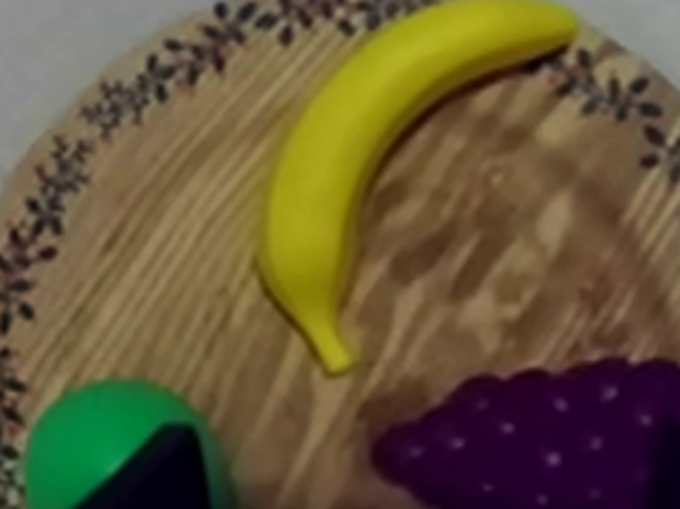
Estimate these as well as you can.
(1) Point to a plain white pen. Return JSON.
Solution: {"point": null}
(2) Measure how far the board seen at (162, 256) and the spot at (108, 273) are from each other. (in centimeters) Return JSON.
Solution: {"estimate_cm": 2.2}
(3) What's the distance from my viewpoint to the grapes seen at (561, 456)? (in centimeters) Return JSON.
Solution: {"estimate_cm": 28.5}
